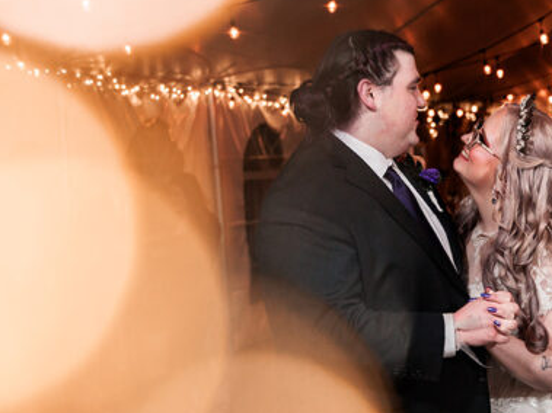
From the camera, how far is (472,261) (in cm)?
286

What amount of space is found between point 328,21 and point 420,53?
1.98m

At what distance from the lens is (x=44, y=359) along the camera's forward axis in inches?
330

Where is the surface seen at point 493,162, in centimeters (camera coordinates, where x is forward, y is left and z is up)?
(291, -48, 10)

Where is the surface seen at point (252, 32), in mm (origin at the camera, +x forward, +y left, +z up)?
(8889, 154, 1164)

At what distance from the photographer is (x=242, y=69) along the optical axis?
31.9 feet

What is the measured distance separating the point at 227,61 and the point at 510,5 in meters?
2.70

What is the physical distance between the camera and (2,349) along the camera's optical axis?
26.6ft

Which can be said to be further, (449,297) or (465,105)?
(465,105)

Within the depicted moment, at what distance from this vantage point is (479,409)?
2.53 m

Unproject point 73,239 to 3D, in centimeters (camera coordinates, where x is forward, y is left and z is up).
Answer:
(857, 132, -22)

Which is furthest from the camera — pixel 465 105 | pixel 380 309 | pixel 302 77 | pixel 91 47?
pixel 465 105

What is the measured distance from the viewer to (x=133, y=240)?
8.86 metres

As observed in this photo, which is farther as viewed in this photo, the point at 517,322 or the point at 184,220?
the point at 184,220

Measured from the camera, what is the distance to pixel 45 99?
27.4 ft

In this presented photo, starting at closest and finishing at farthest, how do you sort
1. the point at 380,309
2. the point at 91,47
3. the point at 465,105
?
the point at 380,309
the point at 91,47
the point at 465,105

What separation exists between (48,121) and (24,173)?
40 centimetres

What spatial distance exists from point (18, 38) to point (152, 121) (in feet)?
5.36

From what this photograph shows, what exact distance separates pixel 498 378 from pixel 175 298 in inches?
244

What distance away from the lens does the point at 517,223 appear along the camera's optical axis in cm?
272

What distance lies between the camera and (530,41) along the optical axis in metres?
12.4

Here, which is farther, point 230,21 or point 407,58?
point 230,21

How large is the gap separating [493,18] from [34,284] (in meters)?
4.74
